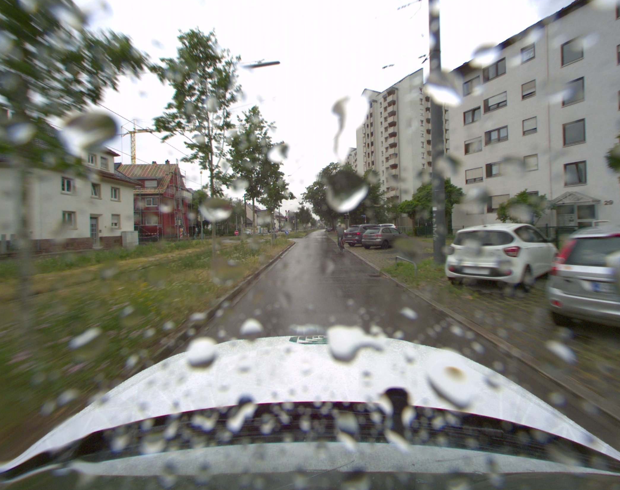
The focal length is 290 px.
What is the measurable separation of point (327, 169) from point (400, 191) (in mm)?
22011

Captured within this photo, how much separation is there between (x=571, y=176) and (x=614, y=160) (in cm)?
1628

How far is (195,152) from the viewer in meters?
7.52

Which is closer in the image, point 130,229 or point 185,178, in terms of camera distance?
point 130,229

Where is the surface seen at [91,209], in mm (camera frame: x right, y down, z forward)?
(-19746, -3181, 25704)

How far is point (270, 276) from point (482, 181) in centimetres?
2441

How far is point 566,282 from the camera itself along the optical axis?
12.7 ft

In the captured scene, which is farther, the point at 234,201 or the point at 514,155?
the point at 234,201

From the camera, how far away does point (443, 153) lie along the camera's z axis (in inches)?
394

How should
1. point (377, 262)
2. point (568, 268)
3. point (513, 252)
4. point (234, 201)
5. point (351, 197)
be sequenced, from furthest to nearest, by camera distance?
point (234, 201) → point (351, 197) → point (377, 262) → point (513, 252) → point (568, 268)

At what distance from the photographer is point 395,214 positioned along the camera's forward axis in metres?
70.8

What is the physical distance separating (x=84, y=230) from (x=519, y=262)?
30.7m

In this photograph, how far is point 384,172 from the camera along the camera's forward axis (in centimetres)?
7601

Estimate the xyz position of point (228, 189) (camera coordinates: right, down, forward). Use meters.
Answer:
(-2.54, -1.73, 8.84)

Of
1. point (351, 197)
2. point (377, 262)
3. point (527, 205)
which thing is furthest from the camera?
point (351, 197)

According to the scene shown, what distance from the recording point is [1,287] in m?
8.57

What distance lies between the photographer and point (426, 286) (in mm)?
7321

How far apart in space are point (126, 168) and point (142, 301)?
5003cm

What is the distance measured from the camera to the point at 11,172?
809 inches

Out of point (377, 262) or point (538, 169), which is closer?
point (377, 262)

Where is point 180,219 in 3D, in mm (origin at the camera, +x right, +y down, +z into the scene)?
(-19790, -3830, 43775)

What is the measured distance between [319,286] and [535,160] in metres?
22.7

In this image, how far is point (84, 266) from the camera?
13.2 meters
